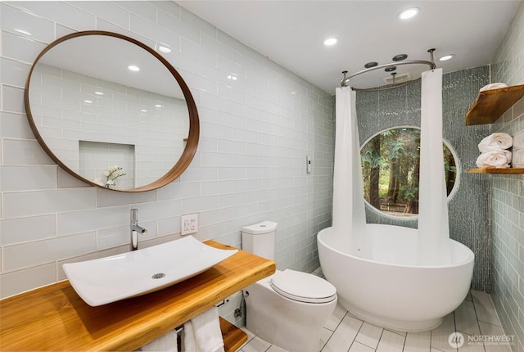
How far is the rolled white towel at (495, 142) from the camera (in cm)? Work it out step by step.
Opposite edges: (477, 145), (513, 140)
Real size ≈ 26.2 cm
Size in pixels = √((513 - 477)² + (145 - 140)²) = 36 px
Focal length ≈ 240 px
Distance = focal length × real size / size in pixels = 240 × 26.2 / 36 = 174.7 cm
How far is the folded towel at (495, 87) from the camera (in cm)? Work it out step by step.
Opposite edges: (479, 89), (506, 84)
Real size ≈ 18.1 cm
Size in pixels = √((506 - 479)² + (89 - 84)²) = 27 px
Distance = focal length × real size / size in pixels = 240 × 18.1 / 27 = 160.9 cm
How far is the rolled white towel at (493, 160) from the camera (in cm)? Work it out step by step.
Opposite edges: (476, 159), (511, 159)
Real size ≈ 25.0 cm
Size in pixels = 511 - 476 = 35 px
Distance = focal length × real size / size in pixels = 240 × 25.0 / 35 = 171.4 cm
